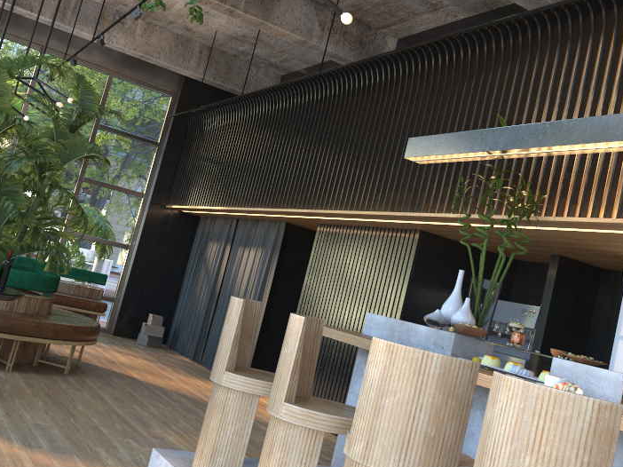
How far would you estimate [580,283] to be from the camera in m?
6.54

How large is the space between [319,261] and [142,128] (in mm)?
4915

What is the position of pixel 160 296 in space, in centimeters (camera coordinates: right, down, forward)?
(-227, 96, 1237)

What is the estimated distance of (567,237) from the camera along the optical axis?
538cm

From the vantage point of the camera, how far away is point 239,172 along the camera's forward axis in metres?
10.1

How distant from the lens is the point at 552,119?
5216 millimetres

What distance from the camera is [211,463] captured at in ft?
14.5

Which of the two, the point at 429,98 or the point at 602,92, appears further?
the point at 429,98

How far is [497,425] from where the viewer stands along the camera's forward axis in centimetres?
245

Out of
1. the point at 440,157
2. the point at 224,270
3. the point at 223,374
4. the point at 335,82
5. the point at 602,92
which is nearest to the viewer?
the point at 223,374

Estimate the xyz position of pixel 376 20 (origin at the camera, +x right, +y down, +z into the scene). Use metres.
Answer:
(0.74, -2.44, 8.97)

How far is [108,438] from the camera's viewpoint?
18.0 feet

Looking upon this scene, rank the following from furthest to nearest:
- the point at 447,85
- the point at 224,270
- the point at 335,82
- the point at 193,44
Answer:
the point at 193,44
the point at 224,270
the point at 335,82
the point at 447,85

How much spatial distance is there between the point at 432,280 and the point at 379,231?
836 millimetres

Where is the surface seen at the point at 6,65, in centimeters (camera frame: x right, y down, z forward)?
(-317, -176, 863)

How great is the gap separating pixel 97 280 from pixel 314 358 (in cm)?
845

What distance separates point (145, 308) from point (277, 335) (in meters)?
3.19

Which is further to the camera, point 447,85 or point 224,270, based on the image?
point 224,270

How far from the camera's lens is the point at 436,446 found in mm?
2983

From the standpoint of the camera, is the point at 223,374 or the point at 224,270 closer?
the point at 223,374

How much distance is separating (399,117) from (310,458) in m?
3.91

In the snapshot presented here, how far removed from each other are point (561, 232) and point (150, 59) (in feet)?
26.1

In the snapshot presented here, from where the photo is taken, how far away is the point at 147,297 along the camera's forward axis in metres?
12.3
